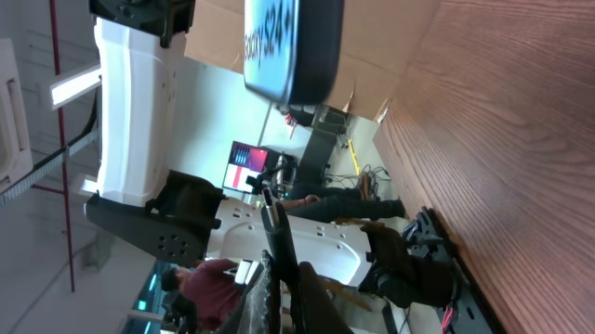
Input: Determine whether the point at (65, 252) is located at a distance greater than 7 metres from the camera. (yes/no)
Output: No
Input: What's the 3D distance the point at (65, 252) to the point at (402, 108)? Roughly is fine. Reply in plain English.
Output: That's roughly 5.8 metres.
Input: How far back is the point at (104, 300) relative to the point at (402, 108), as seen by the camera? Roughly is fine. Reply in plain English.
Output: It's 3.9 metres deeper.
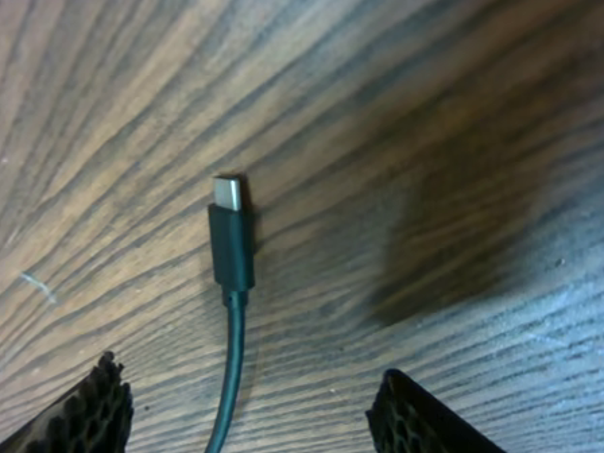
Input: Determine whether the point at (324, 409) is located at a distance greater than 0.2 metres from the camera. (yes/no)
Output: No
